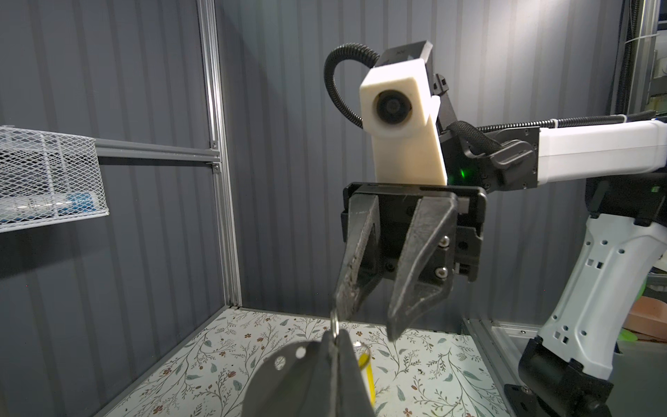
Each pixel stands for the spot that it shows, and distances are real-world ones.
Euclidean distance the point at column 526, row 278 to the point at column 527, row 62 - 49.5 centimeters.
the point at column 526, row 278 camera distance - 61.4 centimeters.
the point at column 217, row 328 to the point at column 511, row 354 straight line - 73.6 centimeters.
